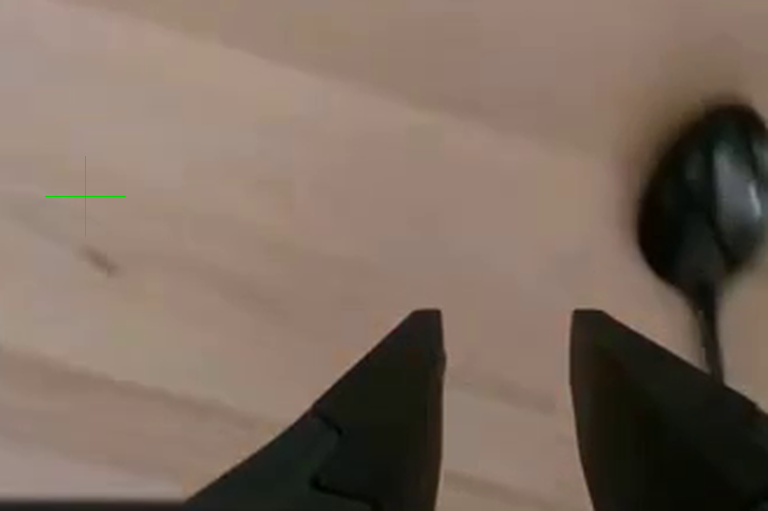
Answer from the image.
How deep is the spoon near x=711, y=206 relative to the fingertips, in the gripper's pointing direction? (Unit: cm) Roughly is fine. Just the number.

8

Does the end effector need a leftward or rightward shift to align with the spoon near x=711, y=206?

right

